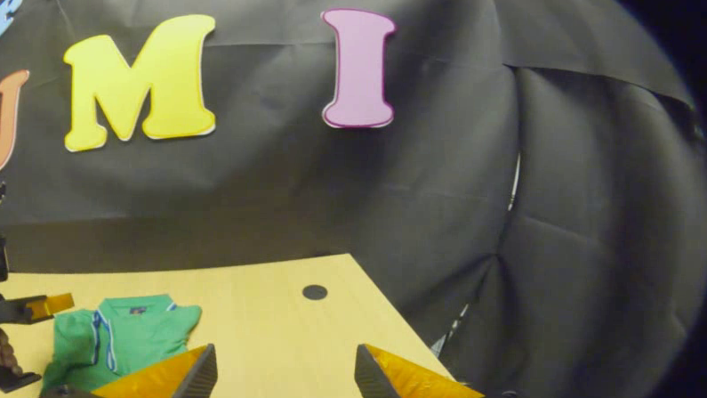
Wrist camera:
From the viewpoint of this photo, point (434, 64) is 0.59 m away.
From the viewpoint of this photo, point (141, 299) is 0.43 m away.
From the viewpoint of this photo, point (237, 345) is 0.39 m away.
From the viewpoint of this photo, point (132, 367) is 0.26 m away.
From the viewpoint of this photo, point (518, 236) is 0.64 m away.
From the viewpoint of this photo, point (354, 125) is 0.58 m away.
